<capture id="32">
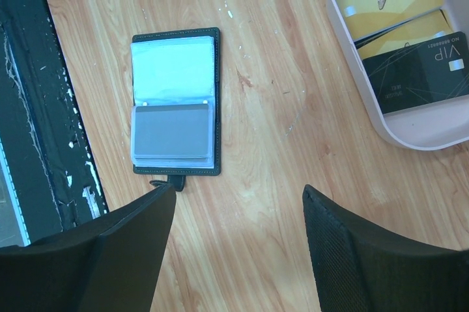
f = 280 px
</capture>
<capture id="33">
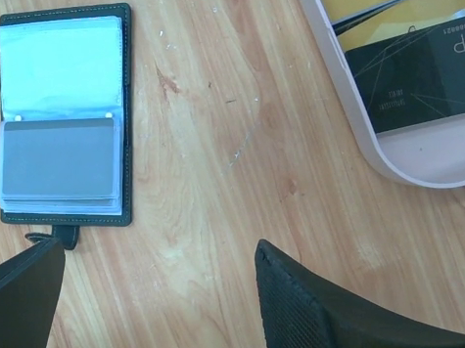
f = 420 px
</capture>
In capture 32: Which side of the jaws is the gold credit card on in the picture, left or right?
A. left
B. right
B
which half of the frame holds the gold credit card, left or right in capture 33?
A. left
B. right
B
